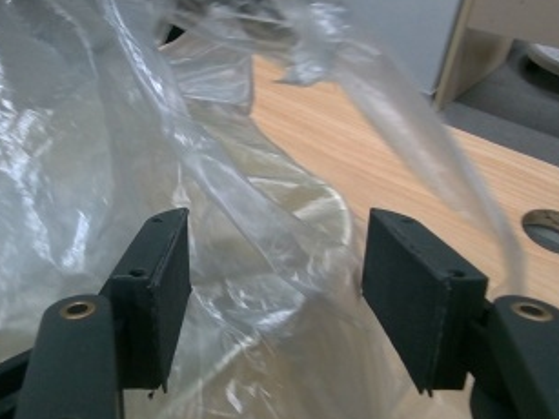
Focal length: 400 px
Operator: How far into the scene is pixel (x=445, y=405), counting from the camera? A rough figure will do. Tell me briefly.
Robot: 228 millimeters or so.
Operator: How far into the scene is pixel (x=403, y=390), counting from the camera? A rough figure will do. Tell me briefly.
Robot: 231 millimeters or so.
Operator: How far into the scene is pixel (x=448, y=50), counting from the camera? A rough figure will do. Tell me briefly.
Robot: 1398 millimeters or so.
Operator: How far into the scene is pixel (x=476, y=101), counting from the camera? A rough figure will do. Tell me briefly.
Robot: 1615 millimeters or so.
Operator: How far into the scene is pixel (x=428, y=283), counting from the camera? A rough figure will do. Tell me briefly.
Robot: 78 millimeters or so.
